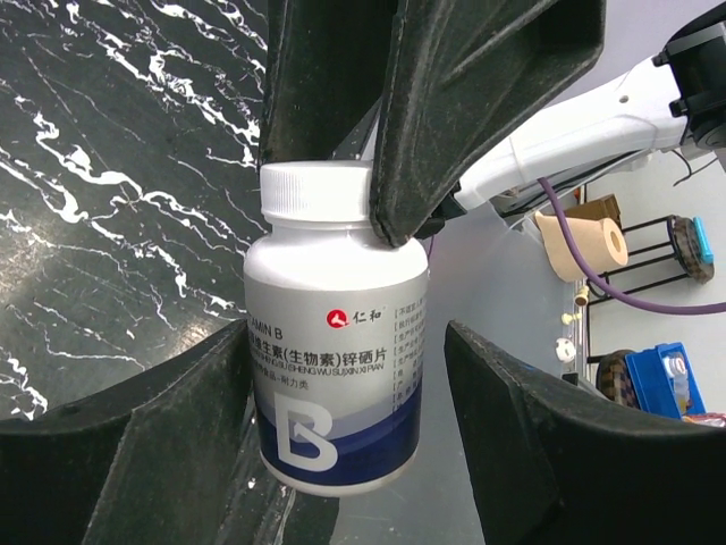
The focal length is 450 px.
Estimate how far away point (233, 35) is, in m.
0.516
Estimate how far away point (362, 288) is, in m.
0.104
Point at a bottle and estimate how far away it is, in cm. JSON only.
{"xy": [336, 298], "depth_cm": 10.3}
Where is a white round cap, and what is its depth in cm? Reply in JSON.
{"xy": [326, 192], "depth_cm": 10.2}
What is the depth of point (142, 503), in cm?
7.1
